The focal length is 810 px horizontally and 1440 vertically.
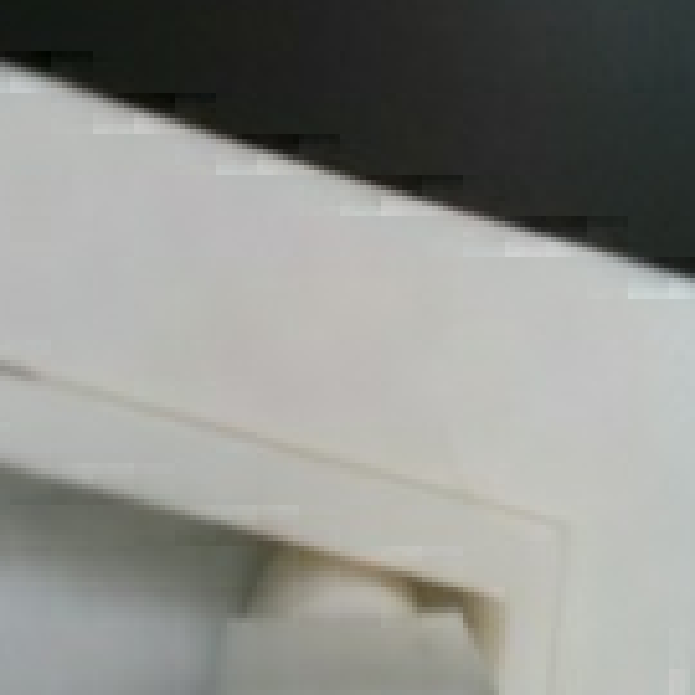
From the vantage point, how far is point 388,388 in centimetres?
10.3

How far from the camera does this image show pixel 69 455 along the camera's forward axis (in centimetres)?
10.0

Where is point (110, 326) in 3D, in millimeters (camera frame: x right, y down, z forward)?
(-29, -1, 100)

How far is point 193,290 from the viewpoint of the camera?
0.100 m

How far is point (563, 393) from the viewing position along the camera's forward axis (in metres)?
0.105

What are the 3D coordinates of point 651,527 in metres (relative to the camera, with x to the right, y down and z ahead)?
(0.039, 0.013, 0.106)

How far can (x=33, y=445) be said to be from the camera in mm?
99

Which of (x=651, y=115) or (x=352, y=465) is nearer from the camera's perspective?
(x=352, y=465)

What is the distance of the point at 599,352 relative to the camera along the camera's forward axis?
10.5 centimetres

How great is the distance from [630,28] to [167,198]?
76 millimetres

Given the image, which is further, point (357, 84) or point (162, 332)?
point (357, 84)

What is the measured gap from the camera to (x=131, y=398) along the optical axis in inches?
3.95

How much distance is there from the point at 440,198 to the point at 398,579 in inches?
1.52

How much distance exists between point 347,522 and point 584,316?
0.033m

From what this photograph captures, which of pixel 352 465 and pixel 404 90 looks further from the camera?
pixel 404 90

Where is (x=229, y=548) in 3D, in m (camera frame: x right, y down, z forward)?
(-0.019, 0.018, 0.127)

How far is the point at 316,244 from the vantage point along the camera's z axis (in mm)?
101

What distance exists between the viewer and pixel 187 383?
3.96 inches

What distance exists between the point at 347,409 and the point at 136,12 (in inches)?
2.07

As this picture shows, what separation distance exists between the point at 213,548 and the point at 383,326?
1.60 inches
